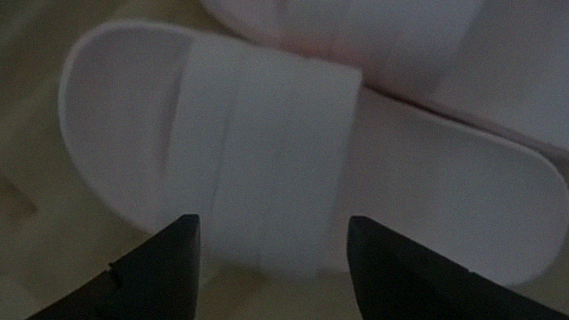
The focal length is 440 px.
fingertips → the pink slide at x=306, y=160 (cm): 7.0
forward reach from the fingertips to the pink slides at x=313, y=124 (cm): 7.1
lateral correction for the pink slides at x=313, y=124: right
